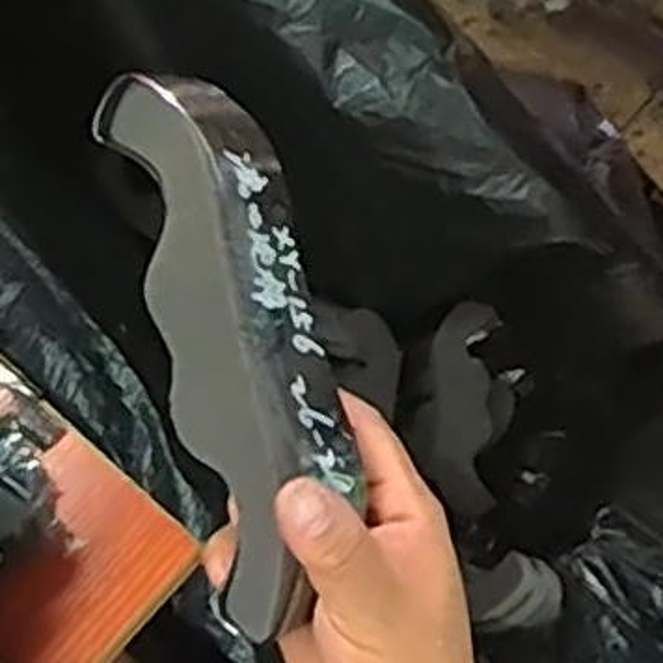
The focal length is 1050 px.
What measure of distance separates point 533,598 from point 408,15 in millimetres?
442

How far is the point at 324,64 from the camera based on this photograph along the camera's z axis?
0.71 metres

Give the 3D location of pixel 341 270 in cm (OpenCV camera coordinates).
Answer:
(0.8, -5.5, 95.0)

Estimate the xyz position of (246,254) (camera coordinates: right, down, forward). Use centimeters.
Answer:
(-2.9, -2.6, 35.2)

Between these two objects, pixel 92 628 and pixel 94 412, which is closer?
pixel 92 628

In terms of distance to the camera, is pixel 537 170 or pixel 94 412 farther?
pixel 537 170

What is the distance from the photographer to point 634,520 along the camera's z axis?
0.90 m

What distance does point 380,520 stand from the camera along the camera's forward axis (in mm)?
372

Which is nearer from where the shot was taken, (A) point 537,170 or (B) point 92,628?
(B) point 92,628

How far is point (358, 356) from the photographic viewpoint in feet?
3.36

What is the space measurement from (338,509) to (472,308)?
71.2cm

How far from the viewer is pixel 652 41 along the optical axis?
1.96 meters

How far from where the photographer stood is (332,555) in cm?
32.9

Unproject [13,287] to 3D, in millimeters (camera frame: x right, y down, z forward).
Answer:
(-164, -23, 534)

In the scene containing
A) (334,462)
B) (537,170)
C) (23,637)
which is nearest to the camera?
(334,462)

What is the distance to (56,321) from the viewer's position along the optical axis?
1.801ft

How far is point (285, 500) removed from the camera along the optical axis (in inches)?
12.83

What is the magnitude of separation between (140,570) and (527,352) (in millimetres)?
659

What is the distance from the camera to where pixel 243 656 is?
2.007 feet

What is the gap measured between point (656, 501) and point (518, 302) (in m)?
0.24

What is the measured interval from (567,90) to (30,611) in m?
1.07

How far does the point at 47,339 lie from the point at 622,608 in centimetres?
56.2

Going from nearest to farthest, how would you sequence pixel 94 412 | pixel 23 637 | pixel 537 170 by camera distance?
pixel 23 637 < pixel 94 412 < pixel 537 170
